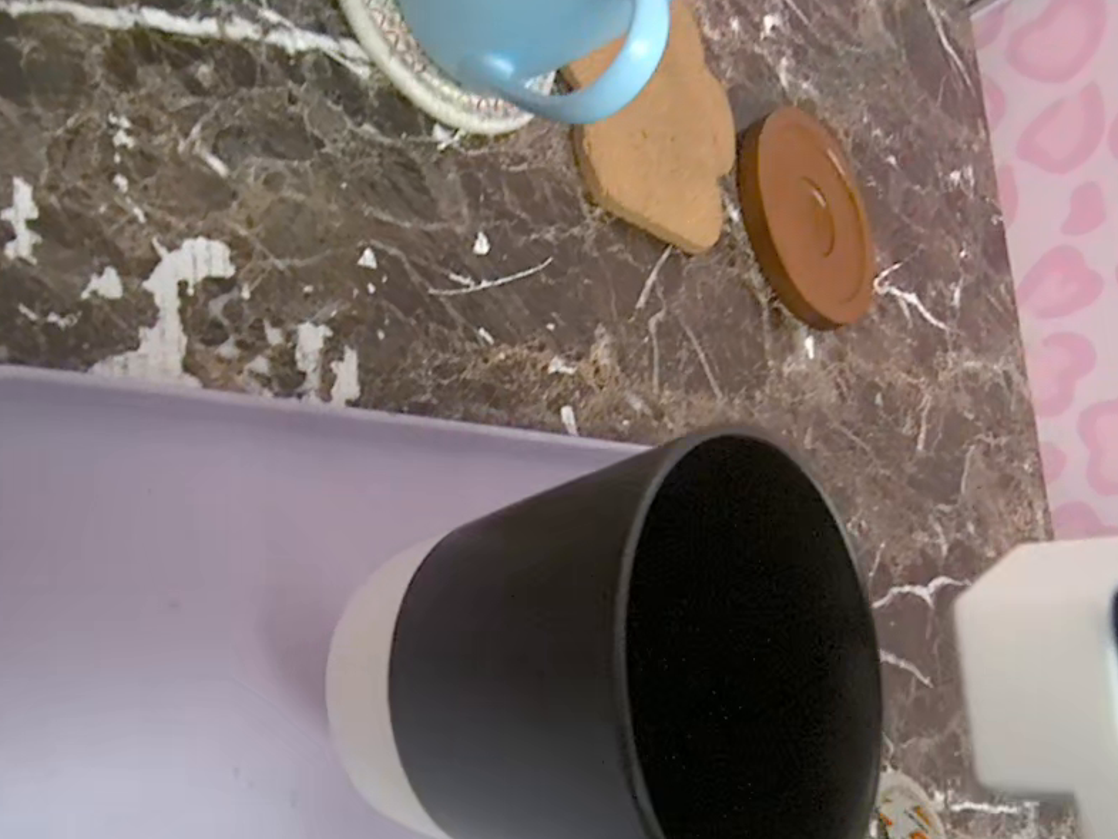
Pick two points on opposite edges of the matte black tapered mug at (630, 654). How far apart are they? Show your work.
Actual size ~ 10.6 cm
Opposite edges: (403, 588), (882, 728)
Apparent size = sqrt((882 - 403)**2 + (728 - 588)**2) = 499 px
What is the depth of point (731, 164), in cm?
45.8
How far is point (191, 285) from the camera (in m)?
0.271
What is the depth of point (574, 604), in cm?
16.2
